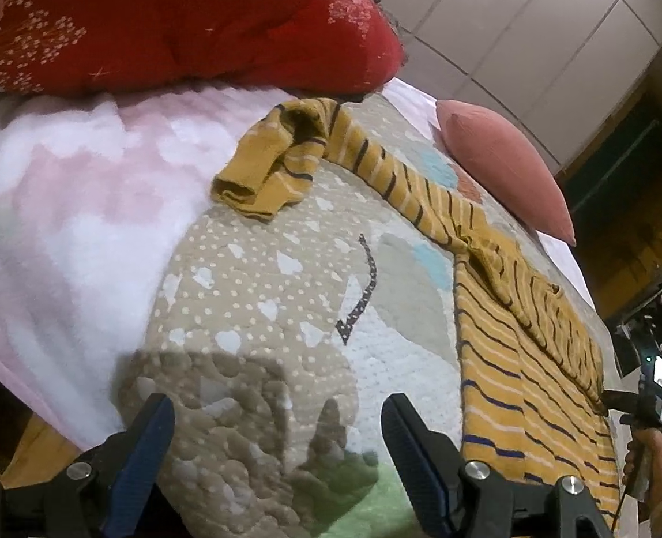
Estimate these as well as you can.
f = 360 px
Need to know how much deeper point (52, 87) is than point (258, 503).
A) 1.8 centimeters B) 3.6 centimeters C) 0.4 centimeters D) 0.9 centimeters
B)
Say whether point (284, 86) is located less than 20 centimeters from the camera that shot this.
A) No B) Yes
A)
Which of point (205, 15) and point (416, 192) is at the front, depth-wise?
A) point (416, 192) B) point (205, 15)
B)
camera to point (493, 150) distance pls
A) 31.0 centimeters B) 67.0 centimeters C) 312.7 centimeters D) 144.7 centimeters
B)
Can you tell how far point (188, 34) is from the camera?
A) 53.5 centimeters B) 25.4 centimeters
B)
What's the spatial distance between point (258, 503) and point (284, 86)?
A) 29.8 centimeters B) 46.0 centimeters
B)
